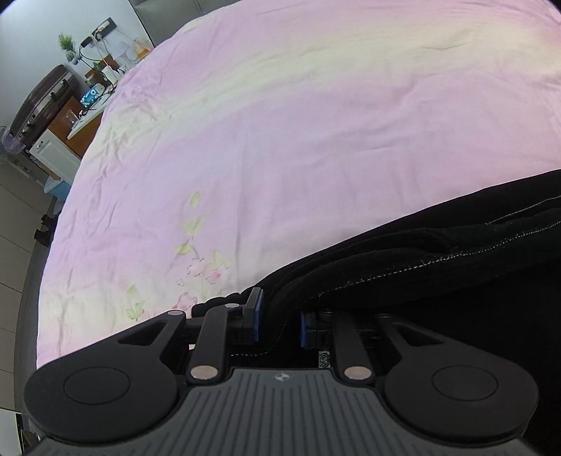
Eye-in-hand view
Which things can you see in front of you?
A pastel floral sheet on a bed, a dark cloth, your black gripper, and some items including a bit of greenery in the far left corner.
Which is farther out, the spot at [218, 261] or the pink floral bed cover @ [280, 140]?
Probably the pink floral bed cover @ [280, 140].
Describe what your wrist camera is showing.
Your black gripper is over a bed with a pale pink and yellow floral sheet, with a dark piece of fabric lying across the near part of it and some household items beyond the far left corner.
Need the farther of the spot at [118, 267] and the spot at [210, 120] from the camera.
The spot at [210, 120].
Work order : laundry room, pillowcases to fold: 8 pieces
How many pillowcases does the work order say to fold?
8 pieces
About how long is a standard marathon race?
About 42 kilometres
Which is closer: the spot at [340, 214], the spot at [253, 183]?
The spot at [340, 214], I think.
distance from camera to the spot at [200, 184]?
About 0.341 m.
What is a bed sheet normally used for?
It covers a mattress so that people have a clean, soft surface to sleep on.
